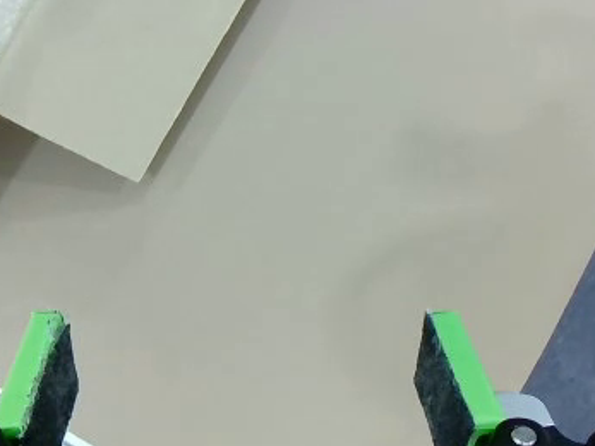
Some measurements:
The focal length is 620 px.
How far away from the viewer does pixel (420, 43) sit? Answer in m. Number only.
0.450
How far away from the viewer does pixel (340, 438) sit? Answer in m. Number only.
0.466
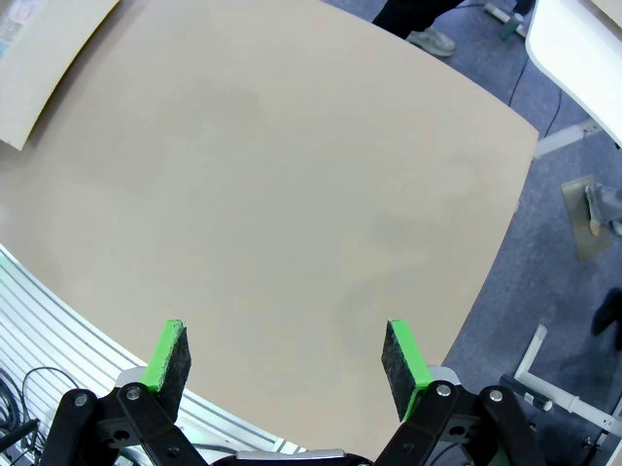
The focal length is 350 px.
How far away from the viewer does pixel (280, 90) sit? Answer in m. Number only.
0.456
How far away from the viewer does pixel (217, 415) sit? Answer in m. Number only.
0.588
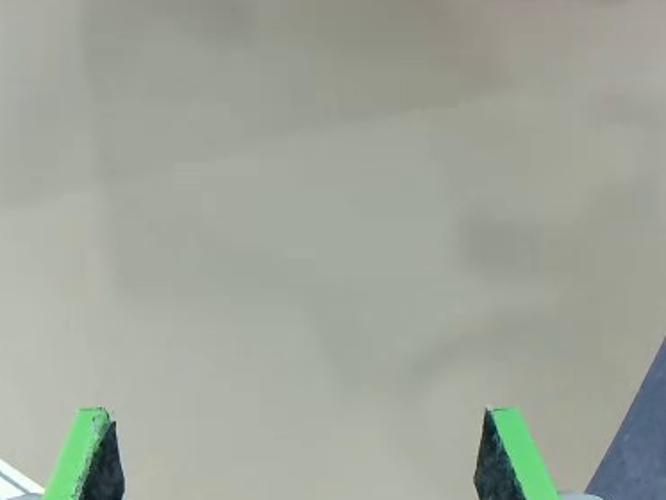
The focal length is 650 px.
How far away from the viewer does pixel (475, 2) sit? Answer in m. Number only.
0.465
How far away from the viewer does pixel (399, 275) sit? Answer in m. Number only.
0.453
